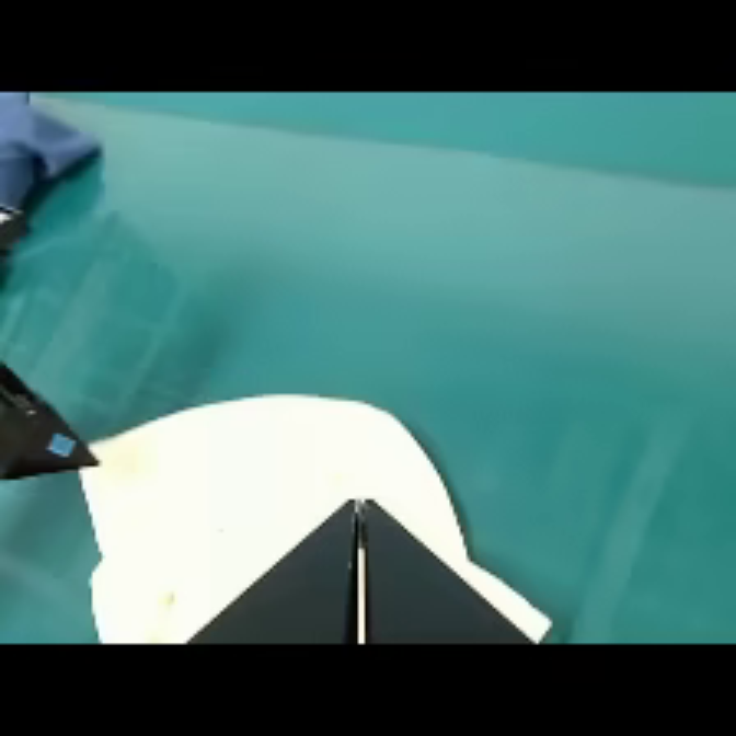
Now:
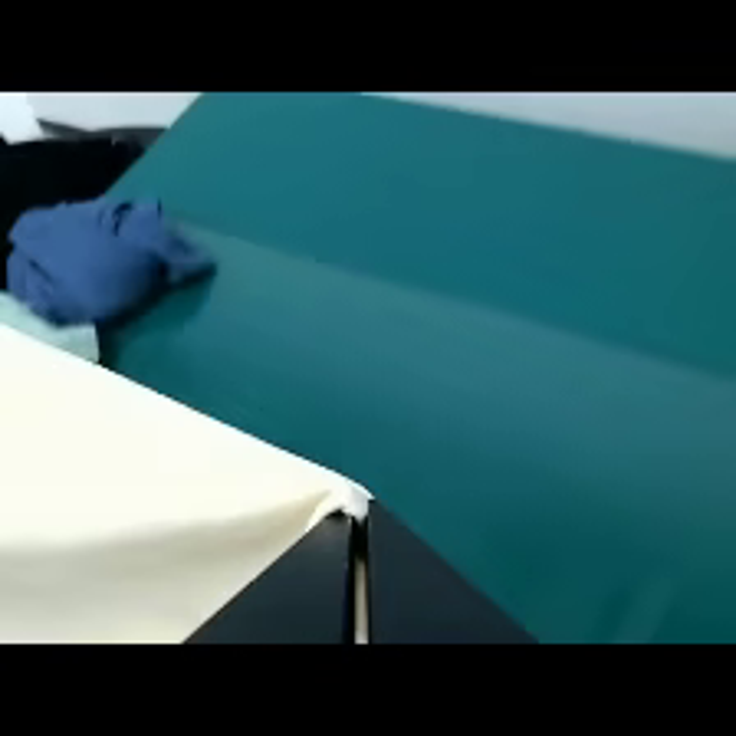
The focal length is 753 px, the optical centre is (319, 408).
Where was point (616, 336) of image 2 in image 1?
[547, 149]
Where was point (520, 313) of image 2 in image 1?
[436, 141]
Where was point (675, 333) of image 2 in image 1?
[616, 133]
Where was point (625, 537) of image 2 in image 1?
[571, 384]
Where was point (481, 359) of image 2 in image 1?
[396, 204]
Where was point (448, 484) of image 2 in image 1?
[370, 356]
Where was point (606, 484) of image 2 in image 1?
[546, 327]
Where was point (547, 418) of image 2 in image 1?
[475, 261]
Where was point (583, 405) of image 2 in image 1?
[514, 239]
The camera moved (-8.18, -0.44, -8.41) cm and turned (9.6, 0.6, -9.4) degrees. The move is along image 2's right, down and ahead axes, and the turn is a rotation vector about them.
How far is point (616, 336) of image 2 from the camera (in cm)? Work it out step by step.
In image 1: (547, 149)
Lens distortion: small
Without the rotation = (547, 149) rotated by (-9.6, -0.6, 9.4) degrees = (558, 321)
Shift in x = 558 - 616 = -58 px
Pixels from centre = 558 - 319 = 239 px
Depth = (focal length * move right - pixels from centre * move ahead) / shift = (753 * (-8.18) - 239 * (-8.41)) / (-58) = (-6159.54 - (-2009.99)) / (-58) = -4149.55 / (-58) = 71.5 cm
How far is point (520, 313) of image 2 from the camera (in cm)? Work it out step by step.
In image 1: (436, 141)
Lens distortion: small
Without the rotation = (436, 141) rotated by (-9.6, -0.6, 9.4) degrees = (453, 297)
Shift in x = 453 - 520 = -67 px
Pixels from centre = 453 - 319 = 134 px
Depth = (focal length * move right - pixels from centre * move ahead) / shift = (753 * (-8.18) - 134 * (-8.41)) / (-67) = (-6159.54 - (-1126.94)) / (-67) = -5032.6 / (-67) = 75.1 cm
